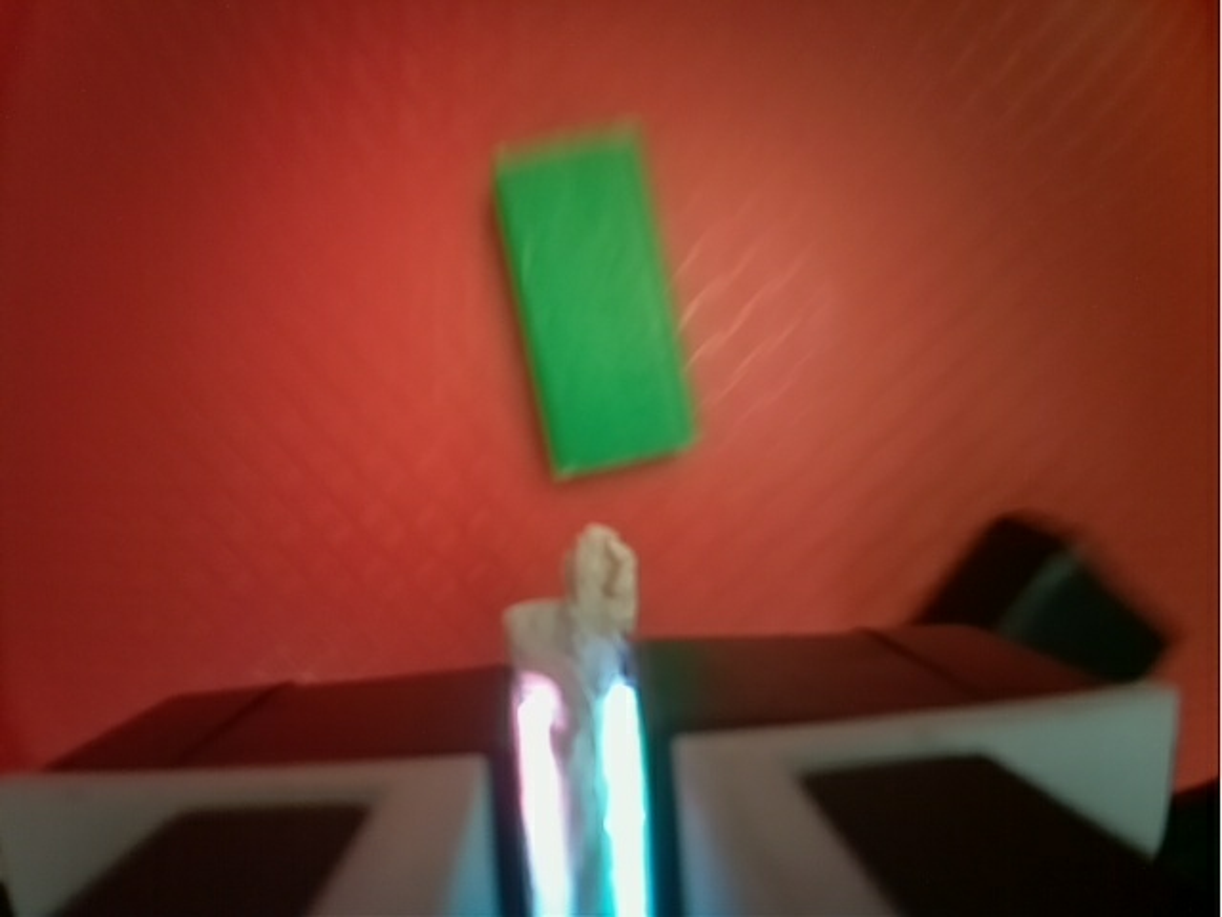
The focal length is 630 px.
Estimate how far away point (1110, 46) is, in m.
0.140
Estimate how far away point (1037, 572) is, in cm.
12.3
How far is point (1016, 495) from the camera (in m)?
0.145
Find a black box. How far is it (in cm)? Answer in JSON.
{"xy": [1049, 598], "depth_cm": 12.2}
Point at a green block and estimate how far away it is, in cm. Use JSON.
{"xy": [589, 304], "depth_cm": 12.7}
